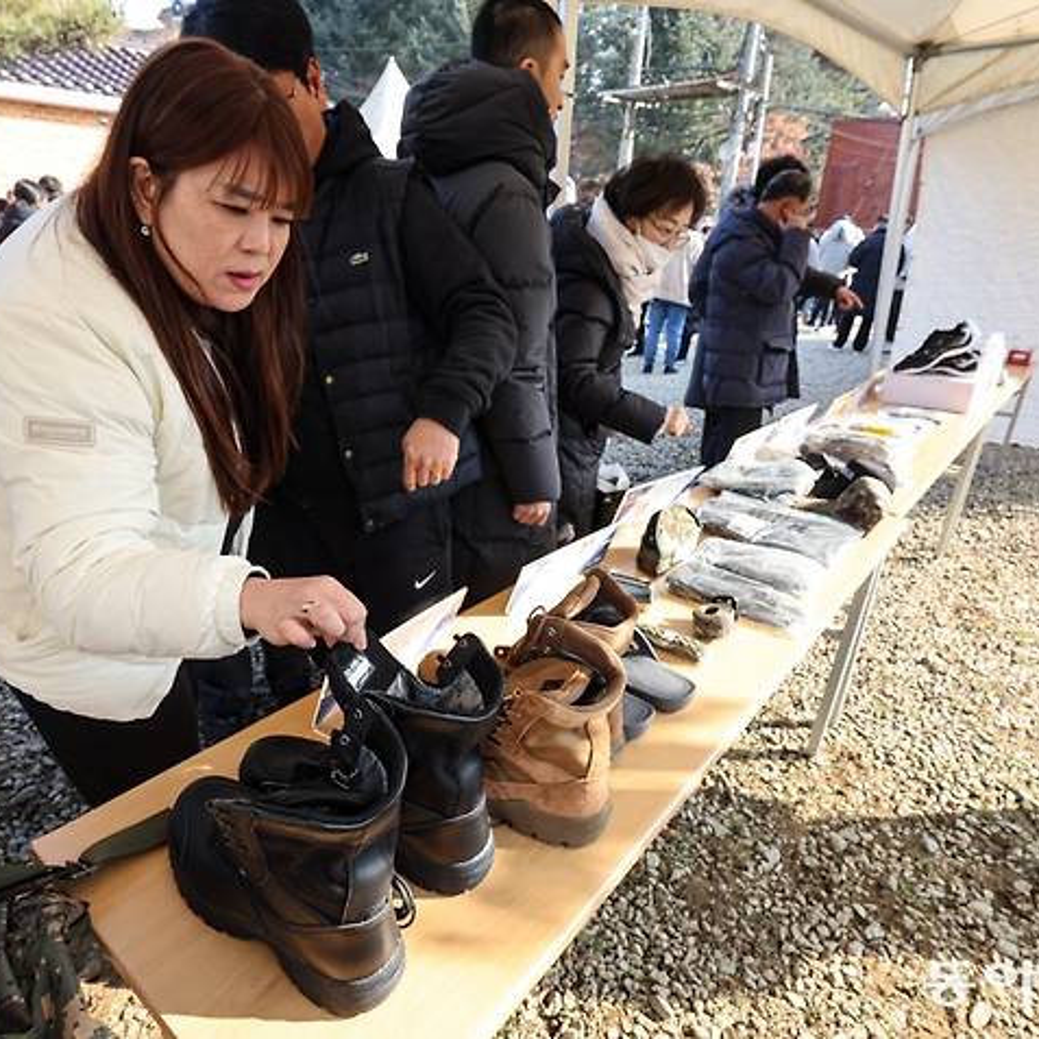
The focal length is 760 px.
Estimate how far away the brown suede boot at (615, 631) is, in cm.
120.9
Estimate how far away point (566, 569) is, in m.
1.324
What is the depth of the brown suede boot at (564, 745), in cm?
90.2
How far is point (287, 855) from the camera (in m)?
0.693
